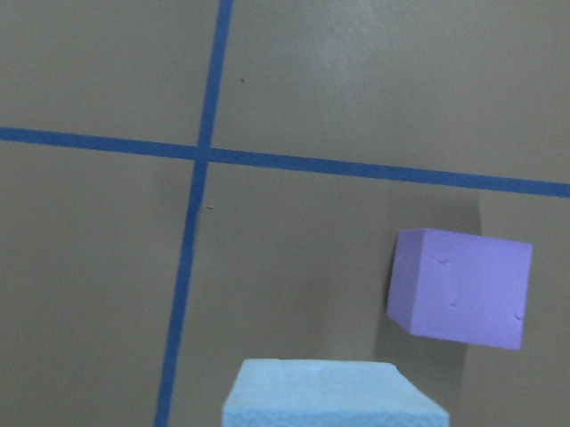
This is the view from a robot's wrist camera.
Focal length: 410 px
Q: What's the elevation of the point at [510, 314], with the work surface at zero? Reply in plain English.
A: Its height is 0.061m.
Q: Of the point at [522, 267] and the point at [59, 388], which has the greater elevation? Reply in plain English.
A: The point at [522, 267] is higher.
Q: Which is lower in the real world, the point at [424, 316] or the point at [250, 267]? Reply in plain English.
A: The point at [250, 267] is lower.
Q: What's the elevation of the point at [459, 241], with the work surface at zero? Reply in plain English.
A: Its height is 0.061m.
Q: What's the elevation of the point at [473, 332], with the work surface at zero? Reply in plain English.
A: It's 0.061m up.
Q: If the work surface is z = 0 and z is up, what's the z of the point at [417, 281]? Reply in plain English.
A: It's 0.059m up.
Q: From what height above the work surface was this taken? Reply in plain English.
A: The camera is at 0.283m.
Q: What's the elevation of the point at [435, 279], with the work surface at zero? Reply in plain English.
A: Its height is 0.061m.
